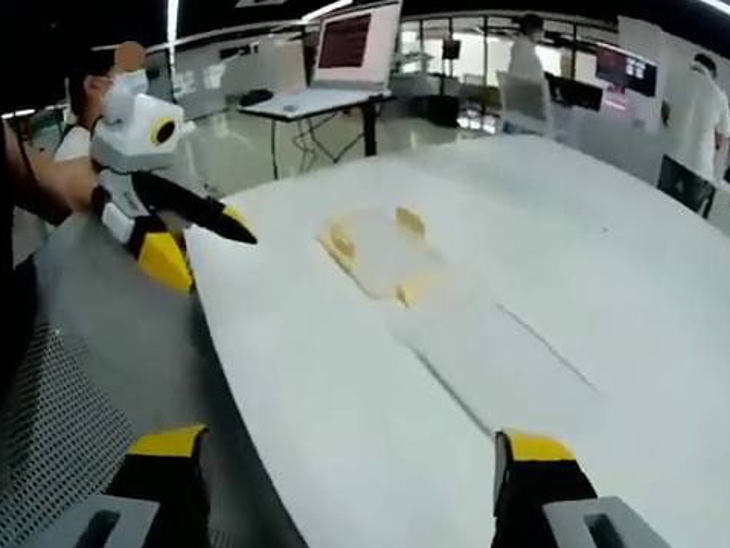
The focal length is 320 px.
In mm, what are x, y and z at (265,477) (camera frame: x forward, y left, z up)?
(189, 69, -144)

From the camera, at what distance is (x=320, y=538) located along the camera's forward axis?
0.15 meters

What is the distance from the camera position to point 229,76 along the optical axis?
4252 mm

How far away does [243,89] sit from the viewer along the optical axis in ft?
14.36

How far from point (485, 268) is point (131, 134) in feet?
1.27

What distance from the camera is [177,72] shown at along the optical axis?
3958 mm

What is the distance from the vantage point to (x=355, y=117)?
15.052 feet

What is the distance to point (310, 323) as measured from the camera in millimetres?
303

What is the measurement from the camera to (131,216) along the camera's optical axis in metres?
0.19

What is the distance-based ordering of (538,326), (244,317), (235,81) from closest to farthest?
1. (538,326)
2. (244,317)
3. (235,81)

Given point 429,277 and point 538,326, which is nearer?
point 538,326

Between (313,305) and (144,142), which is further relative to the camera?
(313,305)

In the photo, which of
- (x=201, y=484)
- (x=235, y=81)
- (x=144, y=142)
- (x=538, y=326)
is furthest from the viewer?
(x=235, y=81)

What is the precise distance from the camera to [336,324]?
0.30 meters

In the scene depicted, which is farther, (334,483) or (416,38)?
(416,38)

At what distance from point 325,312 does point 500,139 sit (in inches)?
35.87

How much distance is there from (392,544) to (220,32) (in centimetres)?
616.8

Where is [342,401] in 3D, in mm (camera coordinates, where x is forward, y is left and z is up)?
(235, 17, -98)

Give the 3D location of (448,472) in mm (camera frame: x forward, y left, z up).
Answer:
(184, -59, -133)

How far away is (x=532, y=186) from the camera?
585 millimetres

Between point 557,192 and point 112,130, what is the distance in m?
0.71

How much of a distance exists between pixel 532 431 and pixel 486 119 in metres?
5.28

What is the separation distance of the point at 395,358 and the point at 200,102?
564.3 cm
